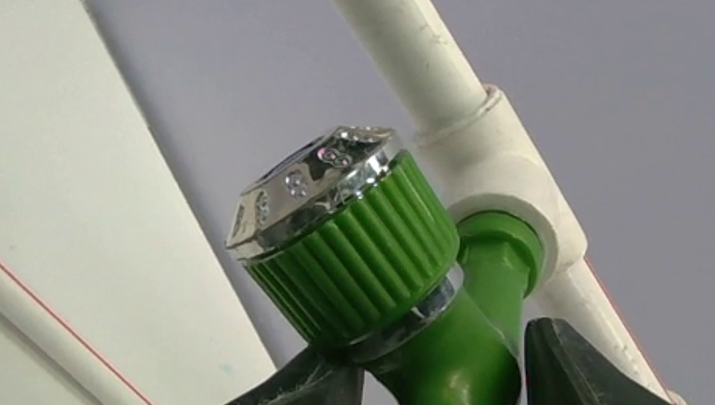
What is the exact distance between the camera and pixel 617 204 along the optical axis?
610 millimetres

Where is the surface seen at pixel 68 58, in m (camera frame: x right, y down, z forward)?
(-0.285, -0.142, 0.731)

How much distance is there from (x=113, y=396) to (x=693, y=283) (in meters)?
0.50

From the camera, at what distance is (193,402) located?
24.12 inches

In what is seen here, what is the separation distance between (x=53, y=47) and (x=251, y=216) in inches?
26.74

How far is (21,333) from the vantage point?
1.654ft

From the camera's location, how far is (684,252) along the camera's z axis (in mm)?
588

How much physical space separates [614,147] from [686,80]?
0.09m

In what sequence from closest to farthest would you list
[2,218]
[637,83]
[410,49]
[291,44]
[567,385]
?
1. [567,385]
2. [410,49]
3. [2,218]
4. [637,83]
5. [291,44]

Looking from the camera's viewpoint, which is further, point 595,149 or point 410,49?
point 595,149

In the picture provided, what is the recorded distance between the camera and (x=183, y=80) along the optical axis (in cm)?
78.1

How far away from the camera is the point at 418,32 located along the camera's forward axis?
0.20 metres

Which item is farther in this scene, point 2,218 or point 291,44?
point 291,44

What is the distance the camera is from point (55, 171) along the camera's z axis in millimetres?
630

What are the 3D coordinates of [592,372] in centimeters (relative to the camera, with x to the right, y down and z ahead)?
(3.7, 2.7, 10.0)

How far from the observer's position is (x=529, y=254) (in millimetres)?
177

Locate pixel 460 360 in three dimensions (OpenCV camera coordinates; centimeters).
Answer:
(1.9, 2.9, 12.2)

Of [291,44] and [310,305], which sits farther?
[291,44]

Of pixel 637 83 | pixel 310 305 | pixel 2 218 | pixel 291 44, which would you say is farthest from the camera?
pixel 291 44

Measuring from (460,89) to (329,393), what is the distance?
0.13 m

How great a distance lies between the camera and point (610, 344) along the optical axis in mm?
228

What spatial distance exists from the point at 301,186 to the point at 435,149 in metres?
0.10

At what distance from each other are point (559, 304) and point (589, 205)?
1.396 feet
